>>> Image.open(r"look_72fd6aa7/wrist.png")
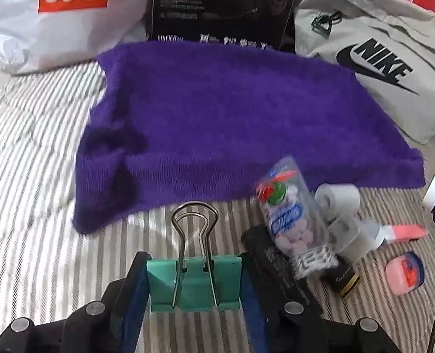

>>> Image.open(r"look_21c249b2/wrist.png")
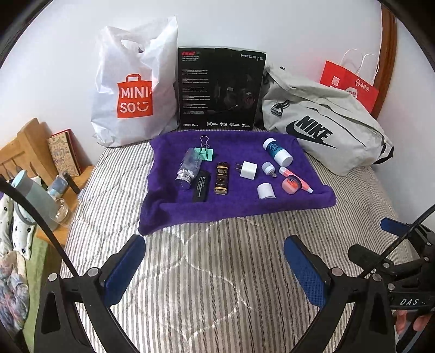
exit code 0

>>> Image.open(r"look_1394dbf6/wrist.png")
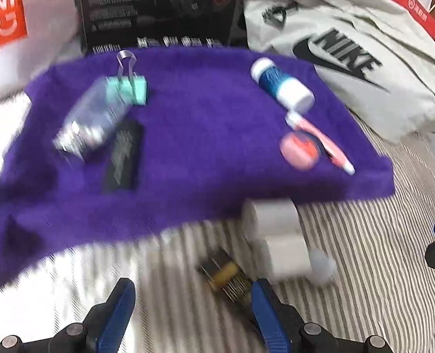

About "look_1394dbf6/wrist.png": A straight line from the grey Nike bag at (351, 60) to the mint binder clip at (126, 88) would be 0.29 m long.
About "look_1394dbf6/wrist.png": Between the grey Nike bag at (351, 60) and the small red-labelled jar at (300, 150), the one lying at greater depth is the grey Nike bag.
